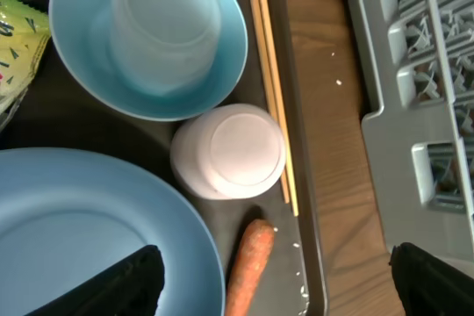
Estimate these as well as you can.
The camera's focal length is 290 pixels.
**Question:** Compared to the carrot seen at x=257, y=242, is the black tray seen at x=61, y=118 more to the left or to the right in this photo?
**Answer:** left

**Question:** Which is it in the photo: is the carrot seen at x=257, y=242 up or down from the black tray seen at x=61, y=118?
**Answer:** down

